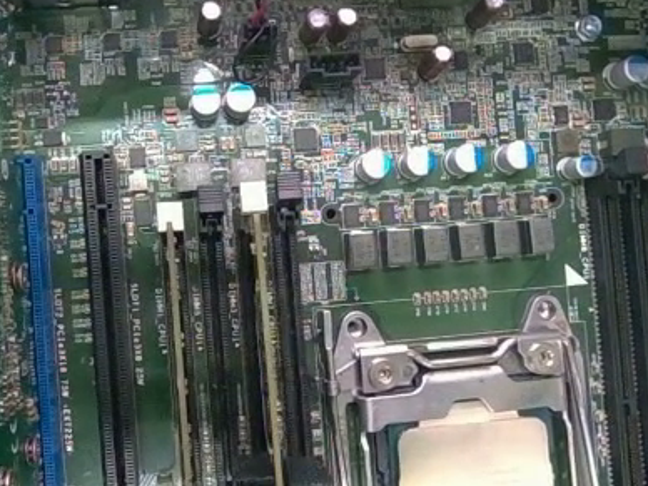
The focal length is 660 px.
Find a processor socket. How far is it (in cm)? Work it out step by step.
Pixel: (475, 475)
Edges: (399, 477), (553, 477)
Apparent size = 553 - 399 = 154 px
Actual size: about 4.3 cm
Distance = focal length * actual size / apparent size = 660 * 4.3 / 154 = 18.4 cm
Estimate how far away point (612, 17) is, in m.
0.20
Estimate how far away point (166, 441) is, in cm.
18.0
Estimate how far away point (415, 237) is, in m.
0.19
